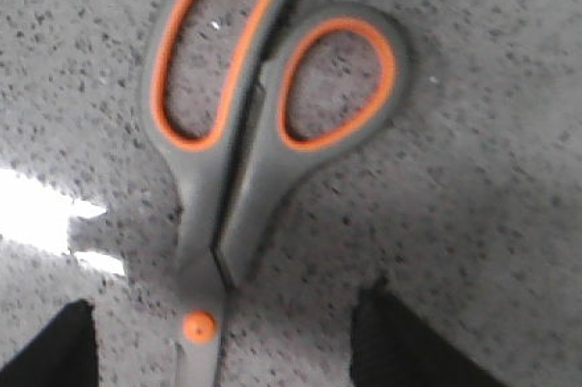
how much further forward from the fingertips to the scissors located at (x=234, y=172)
Options: 1.2 inches | 3.5 inches | 2.1 inches | 0.7 inches
3.5 inches
